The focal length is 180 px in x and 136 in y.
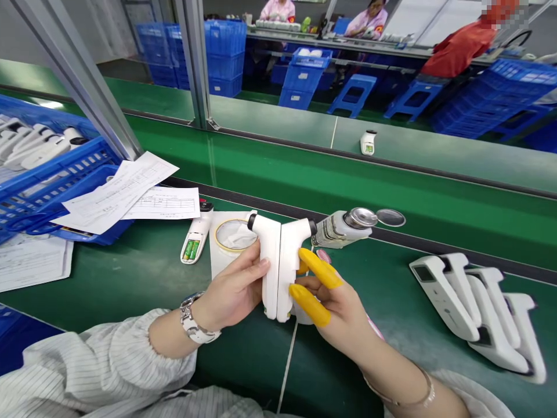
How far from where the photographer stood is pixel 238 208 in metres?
0.387

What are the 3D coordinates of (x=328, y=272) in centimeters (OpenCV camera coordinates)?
(5.0, 8.9, 20.7)

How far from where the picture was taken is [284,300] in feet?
0.640

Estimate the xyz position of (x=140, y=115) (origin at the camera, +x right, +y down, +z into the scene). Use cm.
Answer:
(-46.2, -42.0, 52.9)

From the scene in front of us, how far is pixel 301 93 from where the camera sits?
2346mm

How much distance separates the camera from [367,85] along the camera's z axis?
7.658 feet

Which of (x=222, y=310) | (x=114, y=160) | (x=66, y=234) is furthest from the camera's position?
(x=114, y=160)

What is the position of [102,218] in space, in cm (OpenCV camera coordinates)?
(-29.0, 2.0, 24.4)

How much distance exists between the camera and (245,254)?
221 millimetres

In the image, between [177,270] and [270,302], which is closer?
[270,302]

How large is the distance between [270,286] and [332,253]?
0.700ft

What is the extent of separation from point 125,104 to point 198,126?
353mm

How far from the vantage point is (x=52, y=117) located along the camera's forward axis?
13.47 inches

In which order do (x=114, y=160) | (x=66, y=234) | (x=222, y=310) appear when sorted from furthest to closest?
(x=114, y=160)
(x=66, y=234)
(x=222, y=310)

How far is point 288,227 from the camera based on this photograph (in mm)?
229

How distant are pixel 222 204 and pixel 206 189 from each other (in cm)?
7.3

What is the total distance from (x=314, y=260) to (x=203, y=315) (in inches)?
5.49

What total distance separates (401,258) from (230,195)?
38.1 cm

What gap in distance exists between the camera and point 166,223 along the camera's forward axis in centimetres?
32.0

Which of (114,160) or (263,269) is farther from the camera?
(114,160)

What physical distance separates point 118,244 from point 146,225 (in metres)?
0.064

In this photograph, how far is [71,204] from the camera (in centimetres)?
25.7
